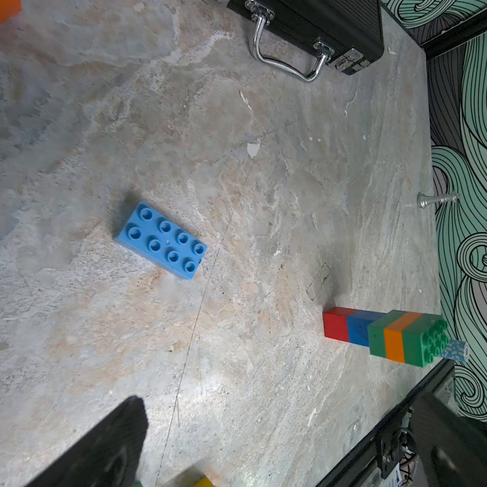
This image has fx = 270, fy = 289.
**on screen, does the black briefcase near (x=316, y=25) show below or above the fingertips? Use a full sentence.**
The black briefcase near (x=316, y=25) appears above the fingertips in the frame.

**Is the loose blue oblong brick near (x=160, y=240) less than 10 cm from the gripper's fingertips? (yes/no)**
No.

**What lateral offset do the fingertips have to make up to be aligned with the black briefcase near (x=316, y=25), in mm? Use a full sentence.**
To line the gripper up with the black briefcase near (x=316, y=25), it needs to move 43 mm right.

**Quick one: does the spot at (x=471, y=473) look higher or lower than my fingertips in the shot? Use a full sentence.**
The spot at (x=471, y=473) is lower in the shot.

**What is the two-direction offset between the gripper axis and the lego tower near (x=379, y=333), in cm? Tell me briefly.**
You'd move 10.9 cm right and 12.5 cm down.

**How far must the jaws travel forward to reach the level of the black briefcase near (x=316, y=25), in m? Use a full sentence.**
Along the gripper's pointing direction, the black briefcase near (x=316, y=25) lies ahead of the fingertips by 0.329 m.

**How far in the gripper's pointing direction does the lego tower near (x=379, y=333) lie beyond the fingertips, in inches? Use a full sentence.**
The fingertips would come level with the lego tower near (x=379, y=333) after a forward move of 6.5 in.

